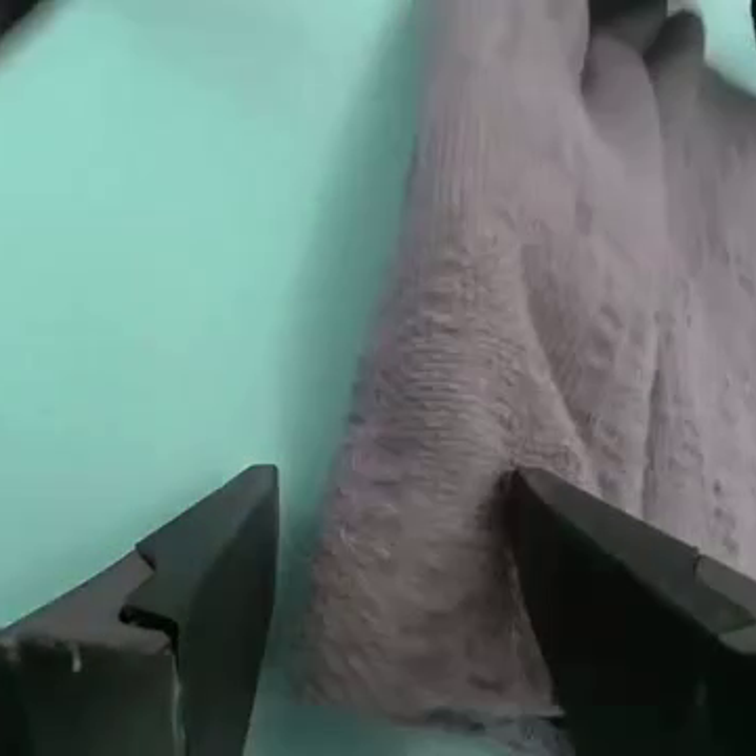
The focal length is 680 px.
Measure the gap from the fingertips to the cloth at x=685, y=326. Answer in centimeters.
9.9 cm
